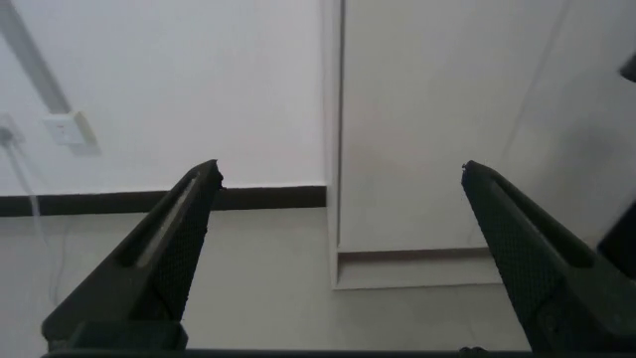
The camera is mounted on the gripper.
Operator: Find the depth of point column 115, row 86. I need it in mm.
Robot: Close to 724 millimeters.
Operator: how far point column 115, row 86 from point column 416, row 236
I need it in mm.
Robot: The distance is about 729 millimeters.
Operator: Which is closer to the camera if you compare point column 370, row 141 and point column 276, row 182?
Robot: Going with point column 370, row 141.
